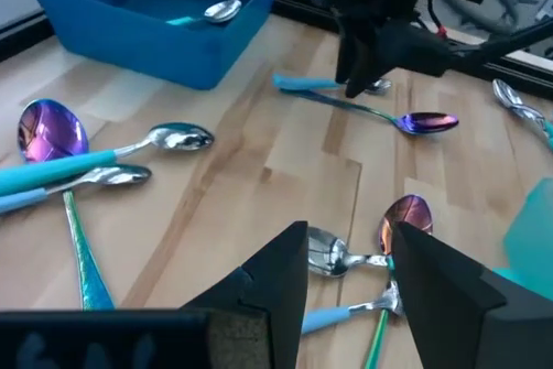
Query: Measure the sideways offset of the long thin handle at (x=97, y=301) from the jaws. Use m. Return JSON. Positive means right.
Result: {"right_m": -0.141}
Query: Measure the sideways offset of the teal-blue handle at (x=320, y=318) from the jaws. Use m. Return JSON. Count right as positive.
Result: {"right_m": -0.010}
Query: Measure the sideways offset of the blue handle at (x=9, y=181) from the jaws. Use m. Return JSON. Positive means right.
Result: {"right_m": -0.221}
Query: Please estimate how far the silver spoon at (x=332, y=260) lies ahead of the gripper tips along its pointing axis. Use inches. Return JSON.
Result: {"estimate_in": 4.7}
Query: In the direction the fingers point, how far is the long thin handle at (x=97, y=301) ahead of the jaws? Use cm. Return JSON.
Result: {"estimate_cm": 7.3}
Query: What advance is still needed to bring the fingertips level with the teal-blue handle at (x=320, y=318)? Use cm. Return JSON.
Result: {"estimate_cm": 8.4}
